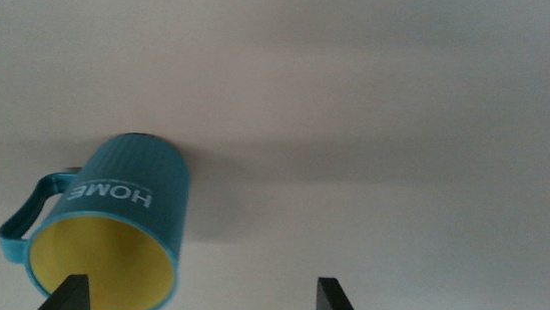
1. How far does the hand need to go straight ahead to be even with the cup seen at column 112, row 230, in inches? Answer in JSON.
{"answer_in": 4.7}
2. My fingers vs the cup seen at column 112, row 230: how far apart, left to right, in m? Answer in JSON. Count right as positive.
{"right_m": -0.075}
